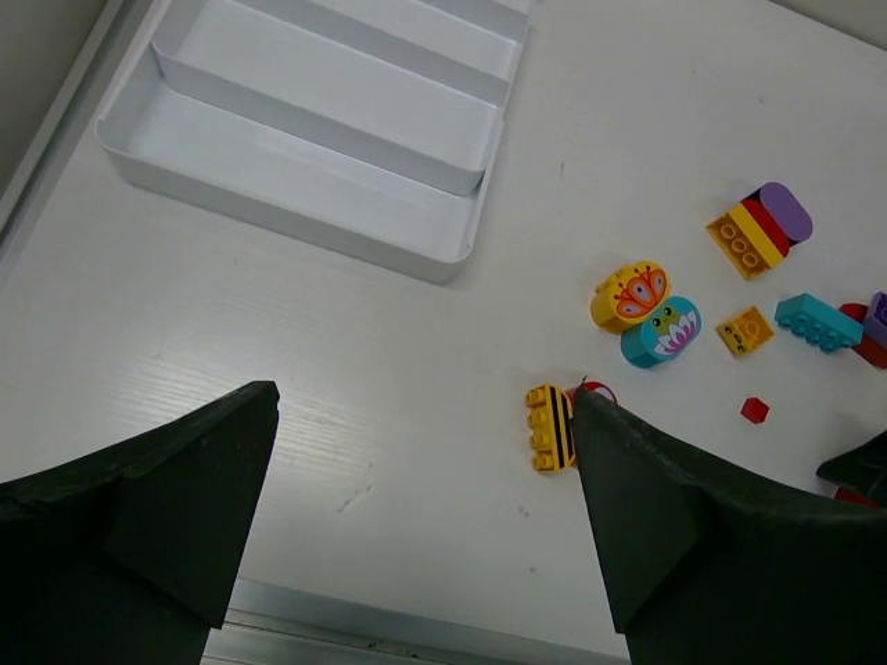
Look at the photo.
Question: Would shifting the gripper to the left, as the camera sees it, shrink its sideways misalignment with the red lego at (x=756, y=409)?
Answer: no

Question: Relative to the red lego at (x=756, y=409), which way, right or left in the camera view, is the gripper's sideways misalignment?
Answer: left

